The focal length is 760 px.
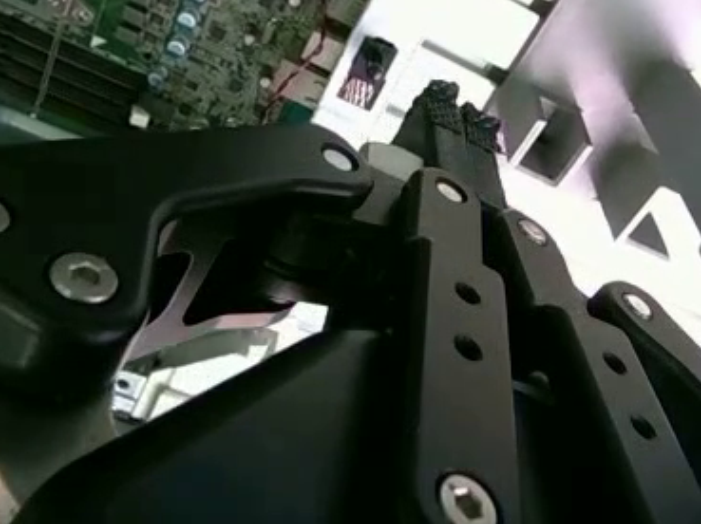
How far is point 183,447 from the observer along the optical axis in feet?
0.222

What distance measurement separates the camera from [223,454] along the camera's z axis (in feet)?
0.226

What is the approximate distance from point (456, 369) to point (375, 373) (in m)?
0.010

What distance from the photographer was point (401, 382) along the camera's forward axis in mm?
79

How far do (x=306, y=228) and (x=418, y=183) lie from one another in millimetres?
22

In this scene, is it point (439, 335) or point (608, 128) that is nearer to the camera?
point (439, 335)

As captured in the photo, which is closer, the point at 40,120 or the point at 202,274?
the point at 202,274

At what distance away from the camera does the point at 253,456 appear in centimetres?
7.0

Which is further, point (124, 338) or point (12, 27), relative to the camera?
point (12, 27)

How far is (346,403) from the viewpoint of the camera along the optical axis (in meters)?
0.081

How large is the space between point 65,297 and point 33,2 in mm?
314

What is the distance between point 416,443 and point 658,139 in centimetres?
30.4

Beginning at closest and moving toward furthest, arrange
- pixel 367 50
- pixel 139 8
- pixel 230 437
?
pixel 230 437 < pixel 367 50 < pixel 139 8

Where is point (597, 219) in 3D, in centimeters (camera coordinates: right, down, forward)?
(13.7, -2.4, 41.3)

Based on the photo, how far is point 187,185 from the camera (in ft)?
0.308

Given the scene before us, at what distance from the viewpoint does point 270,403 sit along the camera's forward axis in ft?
0.250

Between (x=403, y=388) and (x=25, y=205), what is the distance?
0.143 feet

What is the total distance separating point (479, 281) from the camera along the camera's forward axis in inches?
3.91

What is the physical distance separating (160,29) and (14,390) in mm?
298

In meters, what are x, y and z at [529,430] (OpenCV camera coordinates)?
(0.021, 0.020, 0.090)

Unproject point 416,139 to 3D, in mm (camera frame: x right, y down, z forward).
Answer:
(14, -25, 151)

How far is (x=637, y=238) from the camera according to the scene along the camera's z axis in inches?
14.62

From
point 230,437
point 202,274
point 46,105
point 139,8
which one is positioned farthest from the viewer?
point 46,105
